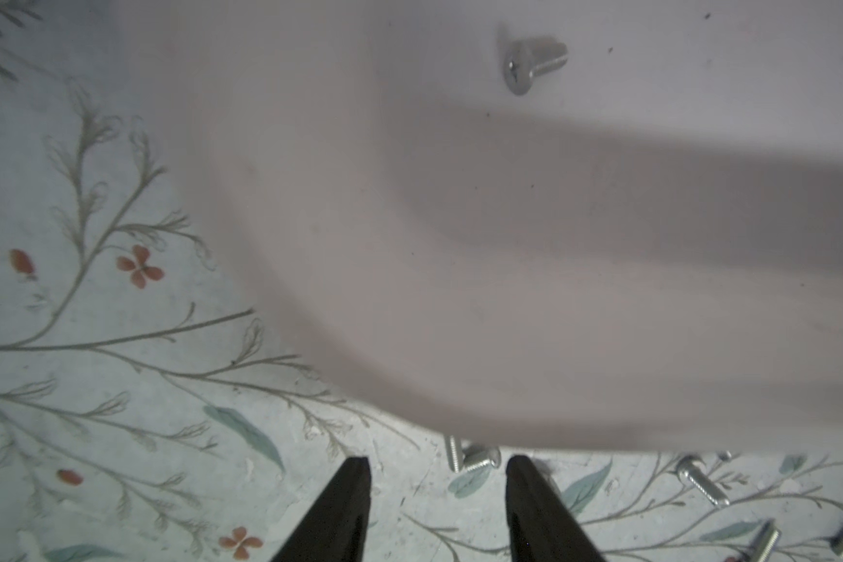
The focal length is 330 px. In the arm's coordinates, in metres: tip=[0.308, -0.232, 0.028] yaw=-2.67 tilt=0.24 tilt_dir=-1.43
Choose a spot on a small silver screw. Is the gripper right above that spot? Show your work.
Small silver screw: pixel (454, 447)
Going straight down, the gripper lands at: (441, 424)
Error right in the picture ~ 0.005 m
Error up in the picture ~ -0.010 m
Picture right, in the arm's axes = (cos(yaw), sin(yaw)) = (cos(-2.67), sin(-2.67)) = (-0.891, -0.454)
Picture up, in the arm's axes = (-sin(yaw), cos(yaw)) = (0.454, -0.891)
Move = error right * picture right + error up * picture up = 0.005 * (-0.891, -0.454) + (-0.010) * (0.454, -0.891) = (-0.009, 0.007) m
New position = tip + move = (0.308, -0.232) + (-0.009, 0.007) = (0.299, -0.225) m
Length of the move = sqrt((-0.009)**2 + 0.007**2) = 0.011 m
Lined up (within 0.02 m)? 0.011 < 0.02, so yes
